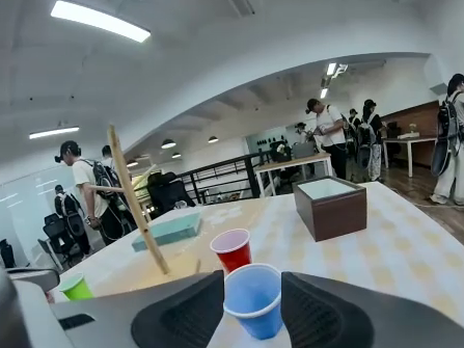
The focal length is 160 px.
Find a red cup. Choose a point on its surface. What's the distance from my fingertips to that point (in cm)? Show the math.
Where the fingertips would meet: at (241, 269), depth ≈ 10.7 cm
Red cup: at (230, 242), depth ≈ 30.8 cm
Ahead = object depth - fingertip depth = 30.8 - 10.7 = 20.1 cm
Right of the fingertips ≈ -3.4 cm
Down from the fingertips ≈ 4.3 cm
Total distance = √(ahead² + right² + down²) = √(20.1² + (-3.4)² + 4.3²) = 20.8 cm
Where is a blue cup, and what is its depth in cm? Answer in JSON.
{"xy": [253, 285], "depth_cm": 18.7}
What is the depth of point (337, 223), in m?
0.32
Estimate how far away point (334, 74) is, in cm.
356.7
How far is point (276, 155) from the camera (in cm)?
279.7
